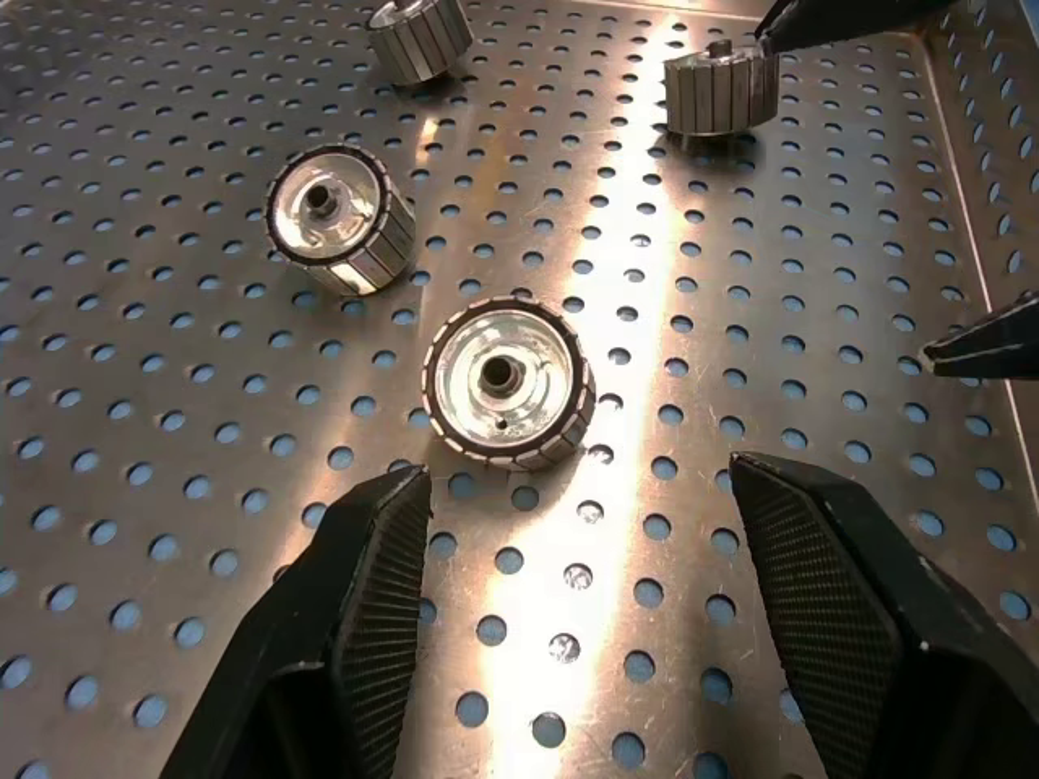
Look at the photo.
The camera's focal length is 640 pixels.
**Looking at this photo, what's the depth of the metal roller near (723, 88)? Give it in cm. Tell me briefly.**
About 19.2 cm.

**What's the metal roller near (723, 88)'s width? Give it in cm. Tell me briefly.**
Around 3.4 cm across.

